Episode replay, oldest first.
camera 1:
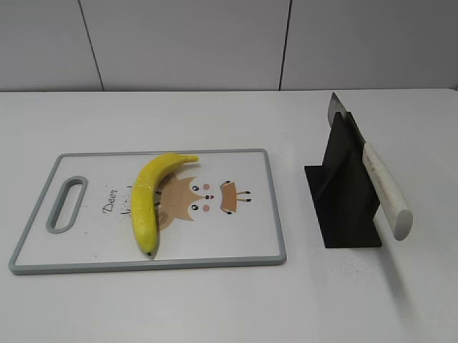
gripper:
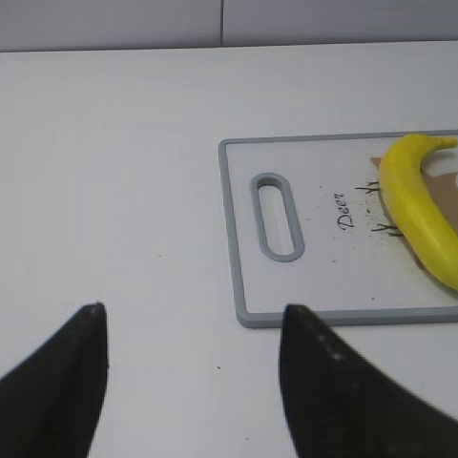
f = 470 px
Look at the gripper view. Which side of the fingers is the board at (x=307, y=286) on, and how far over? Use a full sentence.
The lateral offset of the board at (x=307, y=286) from the gripper fingertips is 10.1 cm to the right.
